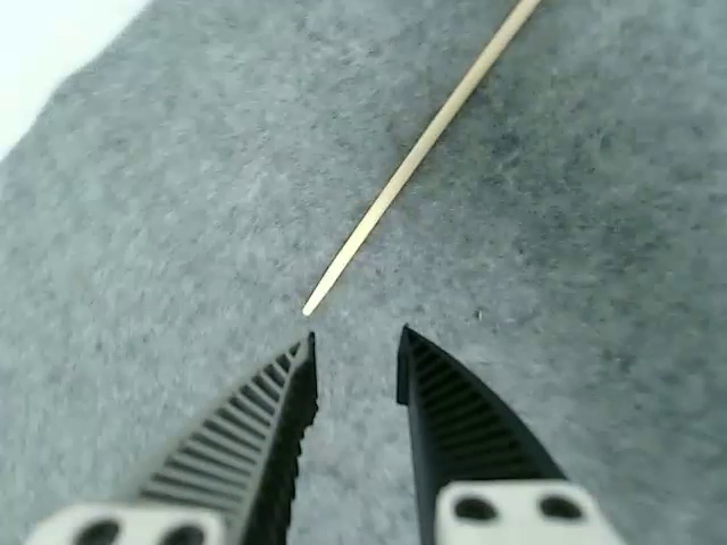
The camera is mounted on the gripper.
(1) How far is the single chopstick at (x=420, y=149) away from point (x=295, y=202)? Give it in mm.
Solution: 62 mm
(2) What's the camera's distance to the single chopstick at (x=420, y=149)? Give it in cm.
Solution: 21.9 cm
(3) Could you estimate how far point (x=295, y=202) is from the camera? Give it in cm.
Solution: 23.8 cm
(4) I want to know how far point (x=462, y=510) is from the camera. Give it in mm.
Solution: 74 mm
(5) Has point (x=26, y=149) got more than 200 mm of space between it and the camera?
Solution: Yes
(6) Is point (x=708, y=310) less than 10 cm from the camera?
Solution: No
